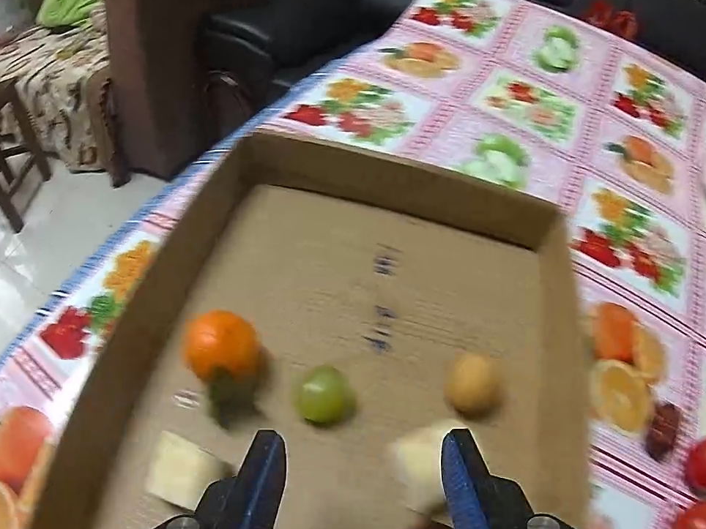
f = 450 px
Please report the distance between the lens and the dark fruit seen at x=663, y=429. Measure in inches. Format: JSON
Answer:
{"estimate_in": 8}
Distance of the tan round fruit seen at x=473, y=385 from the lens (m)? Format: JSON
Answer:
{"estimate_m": 0.20}
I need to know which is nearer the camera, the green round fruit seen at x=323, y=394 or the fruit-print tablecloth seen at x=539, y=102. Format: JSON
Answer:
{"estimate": "green round fruit"}
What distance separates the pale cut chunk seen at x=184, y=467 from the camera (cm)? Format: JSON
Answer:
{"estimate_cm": 15}
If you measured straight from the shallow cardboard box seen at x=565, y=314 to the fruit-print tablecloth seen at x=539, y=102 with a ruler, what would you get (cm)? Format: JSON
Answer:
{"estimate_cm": 28}
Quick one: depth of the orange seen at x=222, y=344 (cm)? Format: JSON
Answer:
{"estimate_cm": 18}
